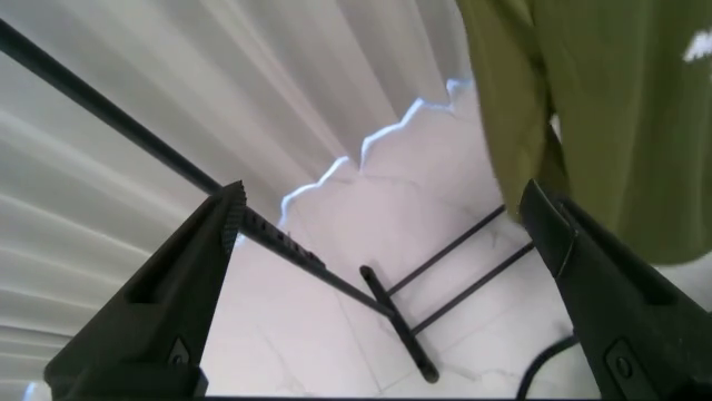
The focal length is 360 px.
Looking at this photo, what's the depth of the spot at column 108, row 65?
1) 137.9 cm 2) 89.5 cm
2)

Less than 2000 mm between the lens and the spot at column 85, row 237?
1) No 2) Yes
2)

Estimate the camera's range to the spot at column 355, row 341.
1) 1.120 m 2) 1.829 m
1)

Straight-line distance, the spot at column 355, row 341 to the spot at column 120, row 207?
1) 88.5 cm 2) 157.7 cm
1)

